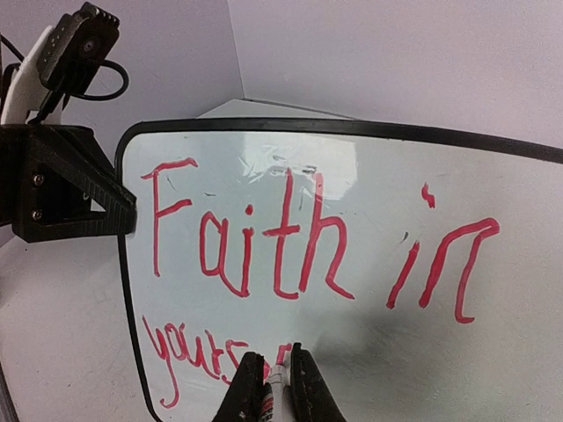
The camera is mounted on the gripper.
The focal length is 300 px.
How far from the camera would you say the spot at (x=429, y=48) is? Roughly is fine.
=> around 424 millimeters
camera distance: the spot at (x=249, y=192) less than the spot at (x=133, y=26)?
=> yes
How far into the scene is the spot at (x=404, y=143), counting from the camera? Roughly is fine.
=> around 95 millimeters
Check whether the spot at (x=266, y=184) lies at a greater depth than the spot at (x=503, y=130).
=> no
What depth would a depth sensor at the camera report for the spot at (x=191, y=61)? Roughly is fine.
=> around 637 millimeters
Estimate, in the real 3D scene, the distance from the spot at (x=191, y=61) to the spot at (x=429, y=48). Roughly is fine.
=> around 516 millimeters
